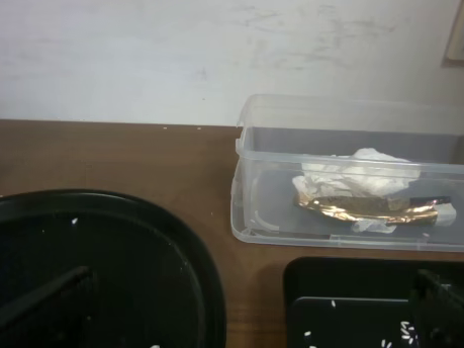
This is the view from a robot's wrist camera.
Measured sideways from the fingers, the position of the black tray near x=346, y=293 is 8.3 centimeters right.
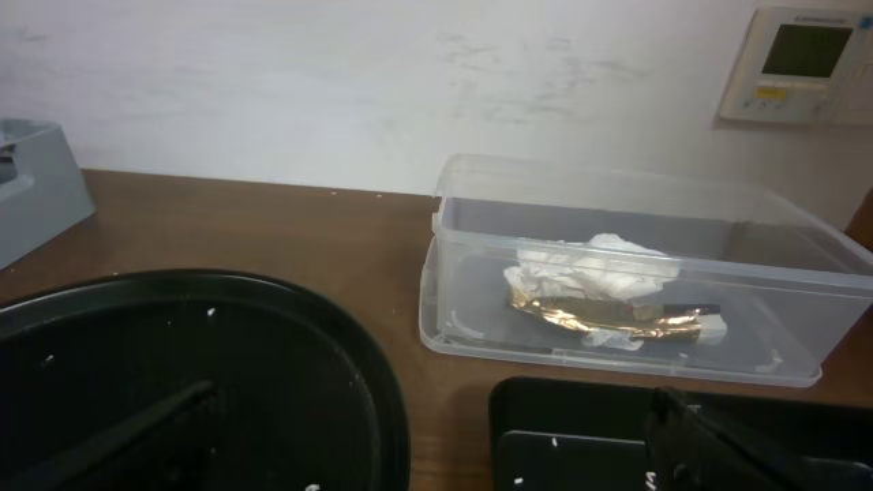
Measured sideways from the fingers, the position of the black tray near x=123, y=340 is 24.5 centimeters left.
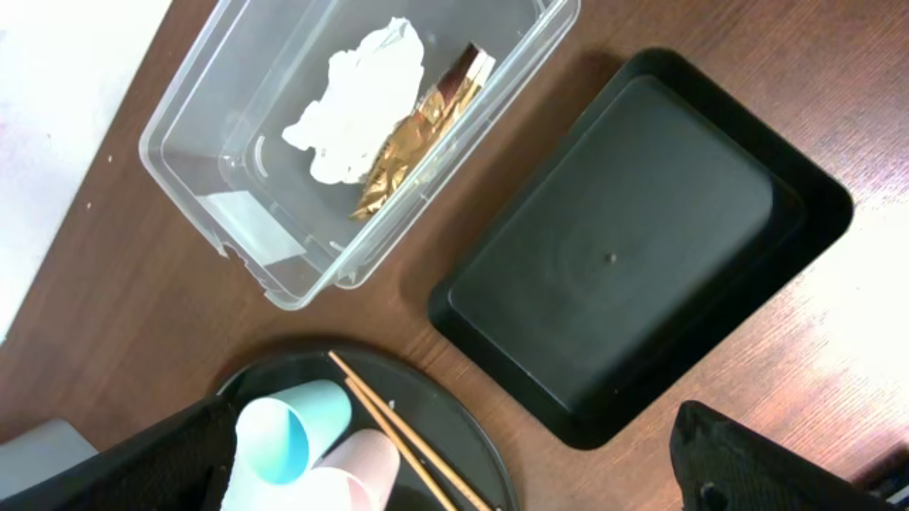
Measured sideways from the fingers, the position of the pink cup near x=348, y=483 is 9.3 centimeters left.
